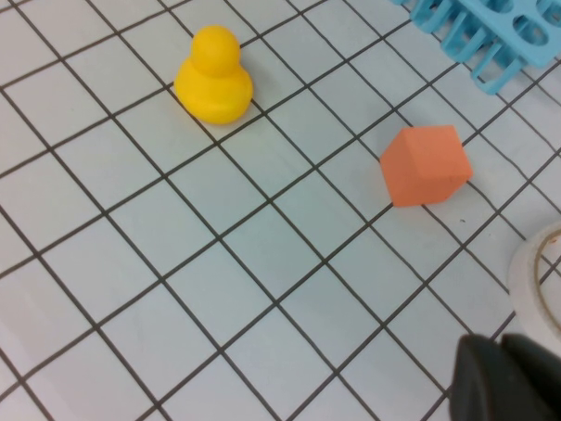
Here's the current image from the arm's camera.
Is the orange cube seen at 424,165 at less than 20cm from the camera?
no
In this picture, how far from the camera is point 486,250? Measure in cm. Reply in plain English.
It's 36.4cm away.
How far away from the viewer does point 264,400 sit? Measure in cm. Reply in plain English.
Maybe 28.9cm.
